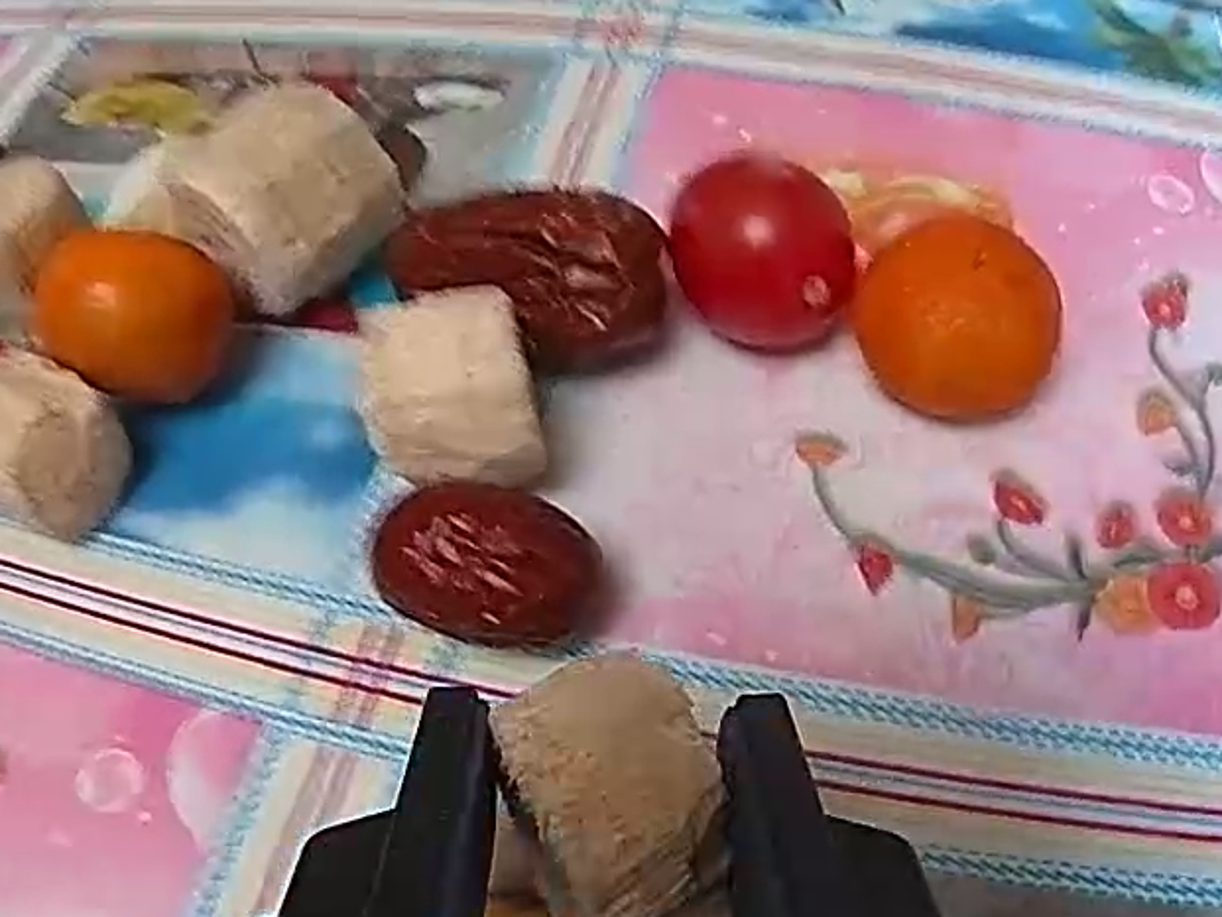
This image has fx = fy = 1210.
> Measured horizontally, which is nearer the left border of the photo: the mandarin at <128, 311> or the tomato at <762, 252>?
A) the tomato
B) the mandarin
B)
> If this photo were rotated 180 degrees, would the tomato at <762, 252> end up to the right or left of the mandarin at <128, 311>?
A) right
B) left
B)
